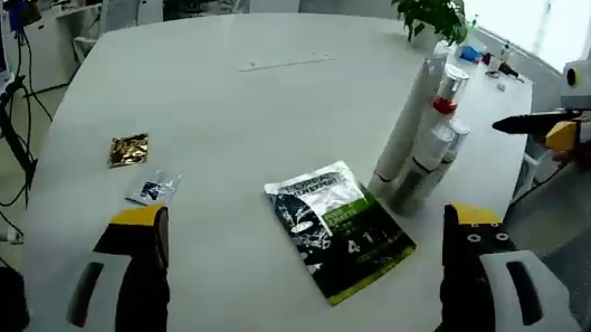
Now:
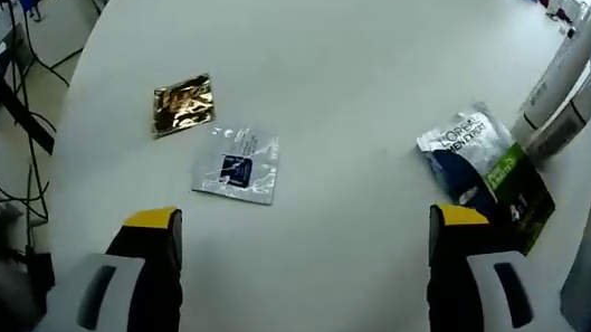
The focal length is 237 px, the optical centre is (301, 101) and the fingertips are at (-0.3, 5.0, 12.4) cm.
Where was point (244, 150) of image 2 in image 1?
[158, 180]
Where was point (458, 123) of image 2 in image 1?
[310, 177]
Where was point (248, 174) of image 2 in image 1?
[156, 194]
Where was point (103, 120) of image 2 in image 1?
[76, 151]
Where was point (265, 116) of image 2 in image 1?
[179, 163]
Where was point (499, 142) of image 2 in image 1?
[349, 192]
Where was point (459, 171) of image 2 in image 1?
[297, 210]
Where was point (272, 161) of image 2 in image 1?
[172, 188]
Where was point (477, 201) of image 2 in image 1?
[309, 233]
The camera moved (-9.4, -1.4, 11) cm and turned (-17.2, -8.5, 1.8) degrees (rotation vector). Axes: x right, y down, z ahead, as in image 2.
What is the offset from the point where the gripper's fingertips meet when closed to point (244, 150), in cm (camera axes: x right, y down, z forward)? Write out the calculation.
Same point in image 1: (158, 180)
Lens distortion: too large to triangulate
Estimated depth ~ 17.8 cm
Right of the camera ~ -4.5 cm
Down from the camera ~ 3.9 cm
From the fingertips = (right, down, depth) - fingertips = (-4.5, 3.9, 17.8) - (-0.3, 5.0, 12.4) = (-4.2, -1.1, 5.4) cm
If I closed now, would that point be between the fingertips? no
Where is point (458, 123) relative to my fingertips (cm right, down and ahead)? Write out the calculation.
Same point in image 1: (310, 177)
Lens distortion: too large to triangulate
Estimated depth ~ 19.2 cm
Right of the camera ~ 15.2 cm
Down from the camera ~ 2.2 cm
From the fingertips = (right, down, depth) - fingertips = (15.2, 2.2, 19.2) - (-0.3, 5.0, 12.4) = (15.5, -2.8, 6.8) cm
If I closed now, would that point be between the fingertips? no
